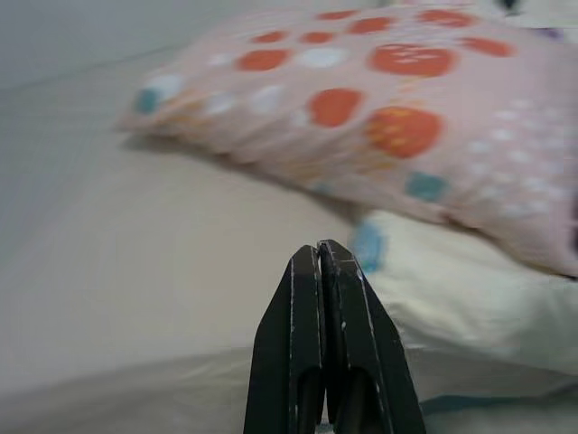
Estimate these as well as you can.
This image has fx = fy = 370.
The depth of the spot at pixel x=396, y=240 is 37.2 cm.
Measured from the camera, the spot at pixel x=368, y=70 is 42.2 cm away.
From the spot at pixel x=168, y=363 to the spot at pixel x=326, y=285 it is 38.3 cm.
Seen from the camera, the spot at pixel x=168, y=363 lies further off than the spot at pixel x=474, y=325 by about 7.7 cm.
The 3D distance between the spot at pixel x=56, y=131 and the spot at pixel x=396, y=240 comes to 77.8 cm.
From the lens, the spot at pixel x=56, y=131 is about 79.6 cm away.
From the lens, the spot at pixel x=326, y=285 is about 8.6 cm away.
